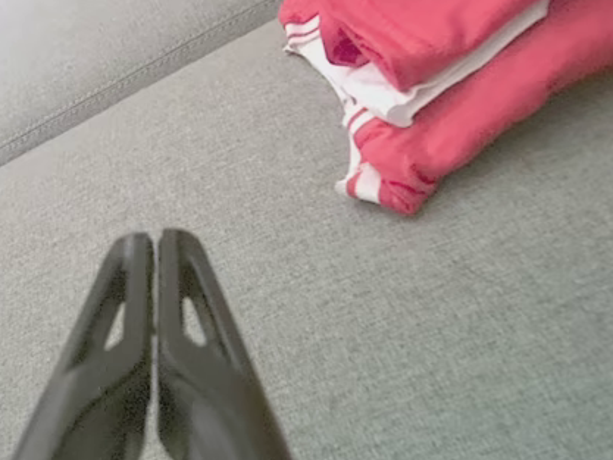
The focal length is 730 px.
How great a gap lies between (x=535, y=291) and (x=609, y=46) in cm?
8.8

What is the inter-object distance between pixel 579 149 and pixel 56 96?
48.7cm

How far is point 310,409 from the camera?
0.21 metres

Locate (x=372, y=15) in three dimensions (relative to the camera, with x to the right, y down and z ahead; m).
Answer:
(0.024, -0.082, 0.285)

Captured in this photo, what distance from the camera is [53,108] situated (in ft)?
2.02

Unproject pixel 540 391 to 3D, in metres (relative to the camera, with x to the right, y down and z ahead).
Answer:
(0.055, 0.039, 0.194)

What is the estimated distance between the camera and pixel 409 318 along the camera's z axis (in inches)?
8.72

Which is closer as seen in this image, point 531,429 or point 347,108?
point 531,429

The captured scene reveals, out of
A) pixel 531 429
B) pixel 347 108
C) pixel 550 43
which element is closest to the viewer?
pixel 531 429

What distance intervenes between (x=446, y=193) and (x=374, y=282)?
4.2 centimetres

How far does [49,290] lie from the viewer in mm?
295

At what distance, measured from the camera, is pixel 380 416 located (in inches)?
7.93

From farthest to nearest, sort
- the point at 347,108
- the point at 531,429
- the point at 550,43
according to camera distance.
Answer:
the point at 347,108 → the point at 550,43 → the point at 531,429

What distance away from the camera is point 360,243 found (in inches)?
9.81

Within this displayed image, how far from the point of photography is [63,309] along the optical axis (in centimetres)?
28.1

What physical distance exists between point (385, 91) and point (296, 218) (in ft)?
0.18

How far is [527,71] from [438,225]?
5.7cm

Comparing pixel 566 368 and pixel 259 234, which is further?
pixel 259 234

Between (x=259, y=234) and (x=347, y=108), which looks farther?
(x=347, y=108)

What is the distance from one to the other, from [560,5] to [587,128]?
4.4 cm

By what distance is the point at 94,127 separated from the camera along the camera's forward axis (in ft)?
1.45

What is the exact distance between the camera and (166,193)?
31.6 cm

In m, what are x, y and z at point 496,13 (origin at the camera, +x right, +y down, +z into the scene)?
(0.061, -0.071, 0.254)
